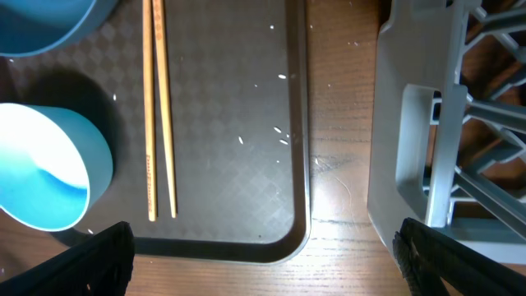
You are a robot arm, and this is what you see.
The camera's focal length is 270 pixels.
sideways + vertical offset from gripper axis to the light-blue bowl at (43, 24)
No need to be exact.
left by 19 centimeters, up by 7 centimeters
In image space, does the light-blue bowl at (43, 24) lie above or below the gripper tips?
above
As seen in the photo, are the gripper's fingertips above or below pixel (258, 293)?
above
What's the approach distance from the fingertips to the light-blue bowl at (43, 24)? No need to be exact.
18 centimeters
